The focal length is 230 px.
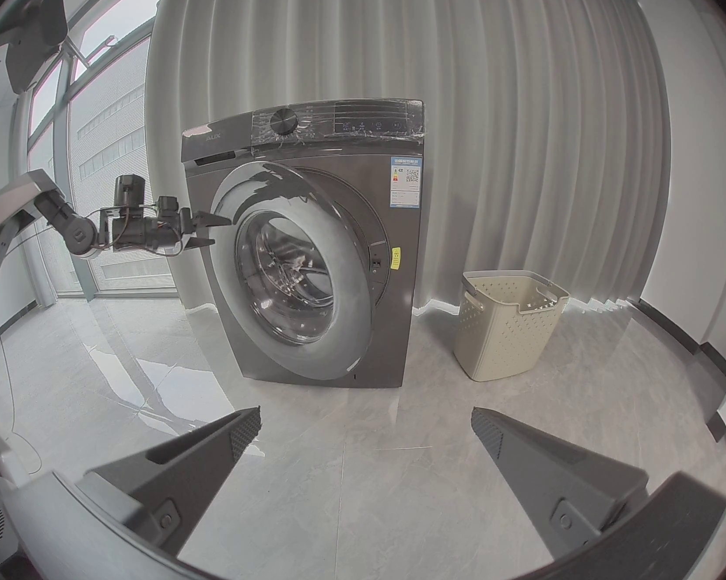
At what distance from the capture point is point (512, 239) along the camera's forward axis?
106.2 centimetres

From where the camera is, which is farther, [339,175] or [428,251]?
[428,251]

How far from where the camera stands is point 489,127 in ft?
2.68

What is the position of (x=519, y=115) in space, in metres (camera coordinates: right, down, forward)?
(0.724, -0.815, 0.764)

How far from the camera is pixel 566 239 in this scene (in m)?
1.01

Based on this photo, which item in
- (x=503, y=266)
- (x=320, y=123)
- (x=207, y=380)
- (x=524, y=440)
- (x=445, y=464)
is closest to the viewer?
(x=524, y=440)

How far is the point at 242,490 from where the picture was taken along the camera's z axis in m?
0.42

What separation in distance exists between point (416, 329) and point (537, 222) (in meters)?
0.87

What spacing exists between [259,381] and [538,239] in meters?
1.53

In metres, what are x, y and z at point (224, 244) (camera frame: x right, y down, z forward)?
(-0.357, -0.118, 0.525)

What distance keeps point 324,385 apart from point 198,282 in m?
1.05

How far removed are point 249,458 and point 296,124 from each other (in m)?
0.86

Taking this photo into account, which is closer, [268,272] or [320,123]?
[320,123]

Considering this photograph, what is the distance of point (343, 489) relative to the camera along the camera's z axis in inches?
17.90

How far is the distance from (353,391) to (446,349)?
457 millimetres

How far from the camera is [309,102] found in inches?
15.69

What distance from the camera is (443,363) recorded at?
2.872 feet

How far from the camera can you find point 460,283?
1.19 metres

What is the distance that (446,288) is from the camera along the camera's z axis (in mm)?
1230

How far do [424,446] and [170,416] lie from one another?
868mm

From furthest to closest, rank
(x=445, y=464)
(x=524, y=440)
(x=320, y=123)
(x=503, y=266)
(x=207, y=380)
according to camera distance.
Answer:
(x=503, y=266) > (x=207, y=380) > (x=445, y=464) > (x=320, y=123) > (x=524, y=440)

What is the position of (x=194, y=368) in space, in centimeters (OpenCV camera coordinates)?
(-72.9, 33.9, 81.2)

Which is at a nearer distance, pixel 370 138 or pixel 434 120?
pixel 370 138
